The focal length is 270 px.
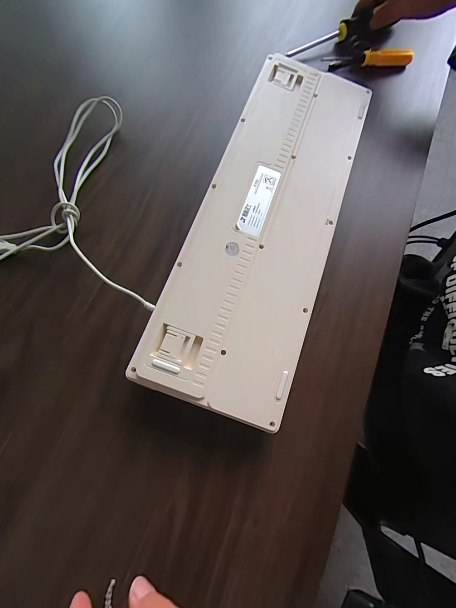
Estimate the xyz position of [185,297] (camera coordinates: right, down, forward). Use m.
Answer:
(-0.039, -0.006, 0.246)

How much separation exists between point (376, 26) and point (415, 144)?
18.7cm

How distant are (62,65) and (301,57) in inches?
21.46

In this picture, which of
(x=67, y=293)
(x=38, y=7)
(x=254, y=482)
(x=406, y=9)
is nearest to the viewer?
(x=254, y=482)

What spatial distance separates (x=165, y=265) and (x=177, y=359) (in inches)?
4.58

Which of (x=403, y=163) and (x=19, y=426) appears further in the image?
(x=403, y=163)

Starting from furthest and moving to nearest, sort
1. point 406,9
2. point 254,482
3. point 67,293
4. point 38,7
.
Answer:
point 38,7 → point 406,9 → point 67,293 → point 254,482

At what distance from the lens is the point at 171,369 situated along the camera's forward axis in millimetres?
228

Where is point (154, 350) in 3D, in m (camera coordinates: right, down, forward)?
(-0.062, 0.040, 0.231)

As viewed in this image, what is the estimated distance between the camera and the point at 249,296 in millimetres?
251

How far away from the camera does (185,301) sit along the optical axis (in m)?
0.245

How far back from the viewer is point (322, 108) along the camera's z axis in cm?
31.8

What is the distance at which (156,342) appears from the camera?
0.233 m

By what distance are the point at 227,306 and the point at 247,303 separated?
19 mm

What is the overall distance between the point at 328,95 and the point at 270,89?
72 mm

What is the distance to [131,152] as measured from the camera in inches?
13.26

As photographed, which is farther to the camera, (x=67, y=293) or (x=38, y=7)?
(x=38, y=7)

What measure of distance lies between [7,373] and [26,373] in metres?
0.019

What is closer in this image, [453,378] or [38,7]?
[453,378]

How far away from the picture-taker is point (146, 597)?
16.5 centimetres

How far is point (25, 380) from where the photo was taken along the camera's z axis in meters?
0.258

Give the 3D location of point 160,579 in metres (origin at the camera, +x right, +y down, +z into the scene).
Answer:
(-0.052, 0.214, 0.211)

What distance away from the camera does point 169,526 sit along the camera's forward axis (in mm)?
225
